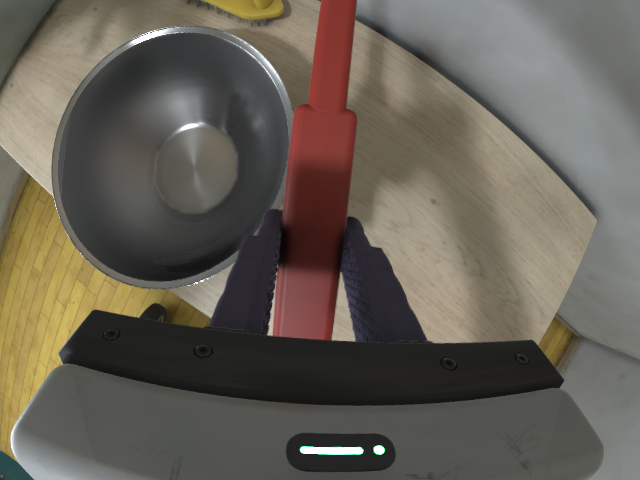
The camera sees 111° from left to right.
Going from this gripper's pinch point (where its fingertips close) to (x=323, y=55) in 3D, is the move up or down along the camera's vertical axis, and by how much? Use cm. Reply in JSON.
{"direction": "up", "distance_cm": 9.7}

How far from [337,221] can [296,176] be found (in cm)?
3.3

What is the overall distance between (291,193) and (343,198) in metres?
0.028

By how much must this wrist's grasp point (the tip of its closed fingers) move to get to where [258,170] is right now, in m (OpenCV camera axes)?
(-0.064, -0.073, 0.158)

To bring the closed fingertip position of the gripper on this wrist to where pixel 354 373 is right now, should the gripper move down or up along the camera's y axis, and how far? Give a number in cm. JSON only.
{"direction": "down", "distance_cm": 3.5}

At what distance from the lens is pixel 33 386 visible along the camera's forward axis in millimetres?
1154

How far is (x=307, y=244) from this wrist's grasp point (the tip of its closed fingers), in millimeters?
30

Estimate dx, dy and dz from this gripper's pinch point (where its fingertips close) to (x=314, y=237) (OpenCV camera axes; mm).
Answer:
(3, 5, -29)

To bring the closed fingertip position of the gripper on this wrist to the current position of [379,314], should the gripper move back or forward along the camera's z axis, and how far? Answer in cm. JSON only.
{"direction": "back", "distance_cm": 9.7}

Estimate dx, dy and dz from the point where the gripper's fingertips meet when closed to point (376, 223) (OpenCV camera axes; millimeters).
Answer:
(76, -15, 199)

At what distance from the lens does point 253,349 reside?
0.236ft

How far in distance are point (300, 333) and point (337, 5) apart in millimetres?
195

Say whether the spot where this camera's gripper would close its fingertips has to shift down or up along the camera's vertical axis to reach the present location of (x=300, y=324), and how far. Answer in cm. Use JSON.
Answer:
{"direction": "down", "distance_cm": 5.4}

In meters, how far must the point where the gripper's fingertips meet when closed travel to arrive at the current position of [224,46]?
0.219

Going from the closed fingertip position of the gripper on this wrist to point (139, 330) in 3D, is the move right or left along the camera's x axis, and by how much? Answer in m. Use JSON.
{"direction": "left", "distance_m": 0.038}

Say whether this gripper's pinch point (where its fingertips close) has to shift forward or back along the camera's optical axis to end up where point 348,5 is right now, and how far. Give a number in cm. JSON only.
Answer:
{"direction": "back", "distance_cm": 4.7}

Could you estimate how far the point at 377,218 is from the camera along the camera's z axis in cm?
40.7

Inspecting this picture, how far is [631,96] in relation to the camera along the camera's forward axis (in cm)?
21.1

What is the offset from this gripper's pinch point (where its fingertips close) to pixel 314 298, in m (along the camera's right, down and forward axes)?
(0.002, 0.039, -0.024)

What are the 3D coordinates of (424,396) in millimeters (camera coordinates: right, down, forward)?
(22, 34, 63)
